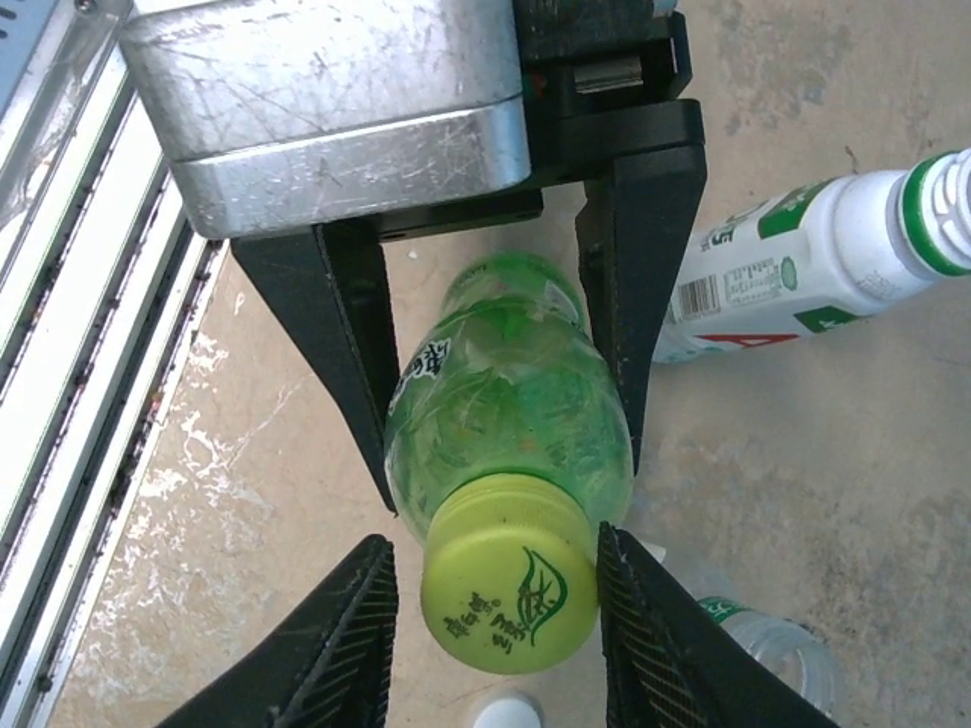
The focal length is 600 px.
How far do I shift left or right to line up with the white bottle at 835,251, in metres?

Close to 0.121 metres right.

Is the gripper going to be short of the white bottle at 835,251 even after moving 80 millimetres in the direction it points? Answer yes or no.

Yes

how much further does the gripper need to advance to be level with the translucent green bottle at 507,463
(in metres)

Approx. 0.026 metres.

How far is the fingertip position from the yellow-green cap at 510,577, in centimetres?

approx 0.3 centimetres

